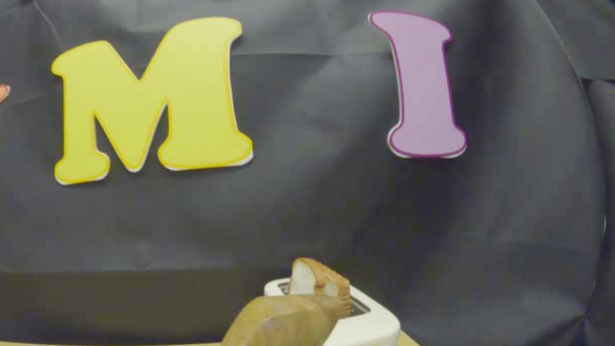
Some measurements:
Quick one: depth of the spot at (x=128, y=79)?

~519 millimeters

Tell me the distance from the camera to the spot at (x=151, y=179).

~505 millimeters

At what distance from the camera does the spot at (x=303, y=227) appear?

~529 millimeters

